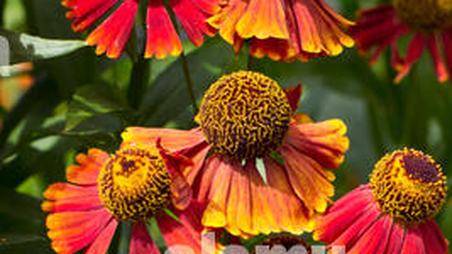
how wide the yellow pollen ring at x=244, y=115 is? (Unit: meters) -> approx. 0.020m
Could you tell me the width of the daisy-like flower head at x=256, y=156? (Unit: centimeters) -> approx. 4.6cm
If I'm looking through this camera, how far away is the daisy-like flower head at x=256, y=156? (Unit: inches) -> approx. 13.9in
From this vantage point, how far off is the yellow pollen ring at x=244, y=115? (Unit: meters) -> approx. 0.345m
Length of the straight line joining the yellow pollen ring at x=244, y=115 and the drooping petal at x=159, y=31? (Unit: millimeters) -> approx. 27mm
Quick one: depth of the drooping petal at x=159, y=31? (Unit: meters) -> approx. 0.351m
